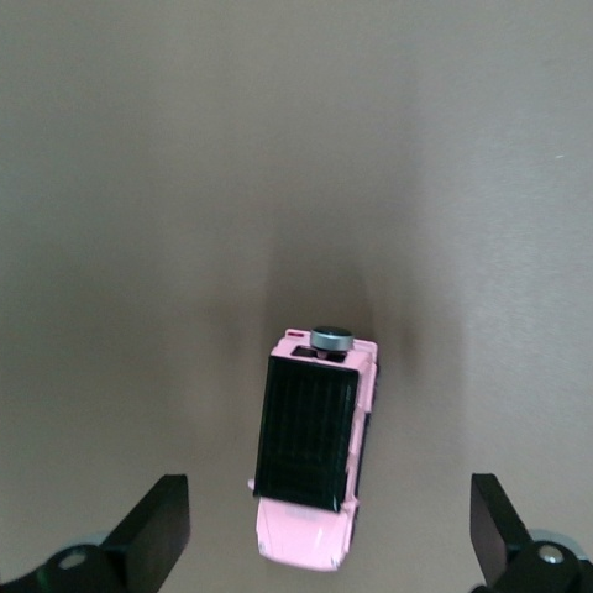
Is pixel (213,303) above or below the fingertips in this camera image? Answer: above
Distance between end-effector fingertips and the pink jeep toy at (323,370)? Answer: roughly 6.4cm
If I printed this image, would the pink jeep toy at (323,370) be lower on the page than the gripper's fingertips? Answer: no
